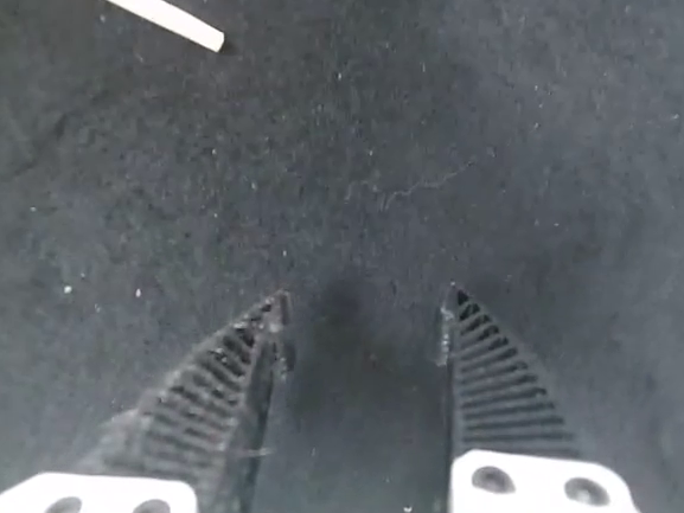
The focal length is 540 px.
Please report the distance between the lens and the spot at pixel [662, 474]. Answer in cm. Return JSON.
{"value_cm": 17.8}

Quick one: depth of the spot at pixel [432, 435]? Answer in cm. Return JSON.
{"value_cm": 16.1}

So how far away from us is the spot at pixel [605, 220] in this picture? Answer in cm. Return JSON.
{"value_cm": 17.5}

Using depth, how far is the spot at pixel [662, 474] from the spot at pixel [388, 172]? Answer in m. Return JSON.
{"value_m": 0.132}

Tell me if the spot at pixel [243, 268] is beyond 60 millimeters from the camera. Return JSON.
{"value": true}

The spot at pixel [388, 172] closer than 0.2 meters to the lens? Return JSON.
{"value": true}

